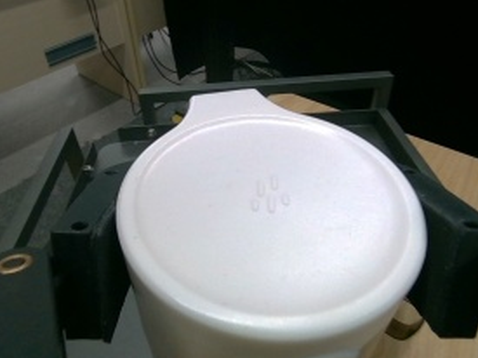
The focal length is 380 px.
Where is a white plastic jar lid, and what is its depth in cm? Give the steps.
Pixel: (270, 216)
Edges: (134, 162), (410, 287)
Size in the image = sqrt((410 - 134)^2 + (287 - 162)^2) = 303 px
True size ≈ 5.8 cm
Distance = focal length * true size / size in the image = 380 * 5.8 / 303 = 7.3 cm
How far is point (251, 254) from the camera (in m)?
0.066
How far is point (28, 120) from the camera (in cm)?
189.7
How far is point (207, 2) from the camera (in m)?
1.309
